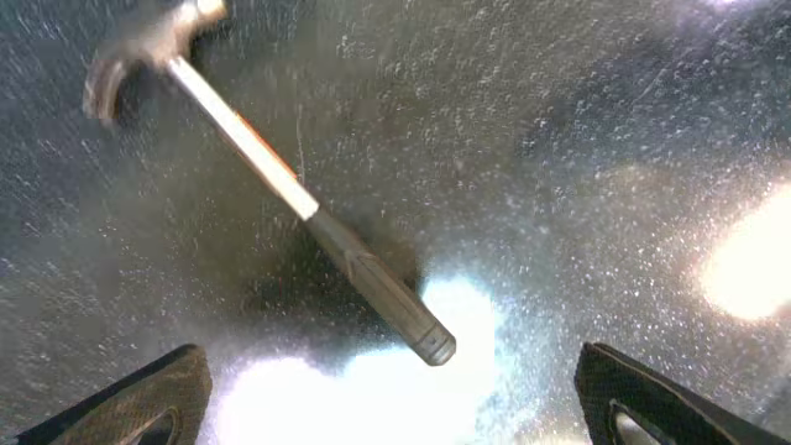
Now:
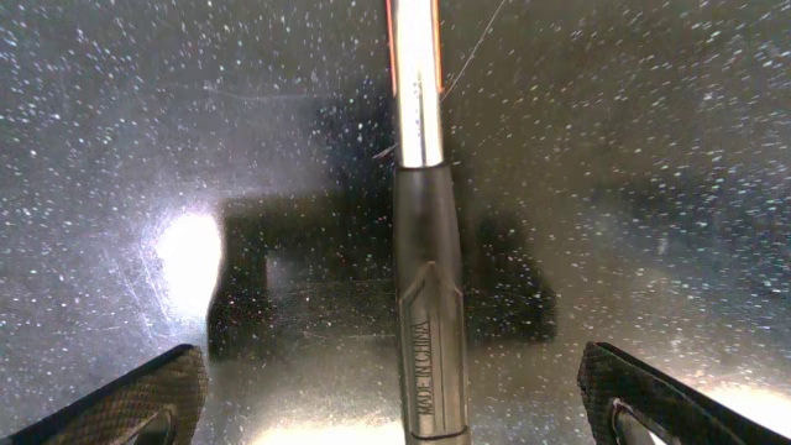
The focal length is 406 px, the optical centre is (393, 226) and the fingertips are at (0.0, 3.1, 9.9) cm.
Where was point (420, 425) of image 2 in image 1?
[411, 335]
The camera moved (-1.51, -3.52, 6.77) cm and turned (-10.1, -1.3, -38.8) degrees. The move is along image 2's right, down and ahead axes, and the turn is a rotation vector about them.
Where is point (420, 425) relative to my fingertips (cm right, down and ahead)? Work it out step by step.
Match in image 1: (411, 335)
Lens distortion: small
Without the rotation = (411, 335) rotated by (10.1, 1.3, 38.8) degrees = (372, 257)
Disparity in y = 257 − 425 = -168 px
Pixels from centre = 257 − 226 = 31 px
Depth = (focal length × move down − pixels from centre × move ahead) ÷ disparity = (406 × (-3.52) − 31 × 6.77) ÷ (-168) = (-1429.12 − 209.87) ÷ (-168) = -1638.99 ÷ (-168) = 9.8 cm
Right of the camera = (x − centre x) × depth ÷ focal length = (420 − 393) × 9.8 ÷ 406 = 0.7 cm
Down from the camera = (y − centre y) × depth ÷ focal length = (425 − 226) × 9.8 ÷ 406 = 4.8 cm
Offset = (right, down, depth) − fingertips = (0.7, 4.8, 9.8) − (0.0, 3.1, 9.9) = (0.7, 1.7, -0.1) cm
Between the fingers? maybe
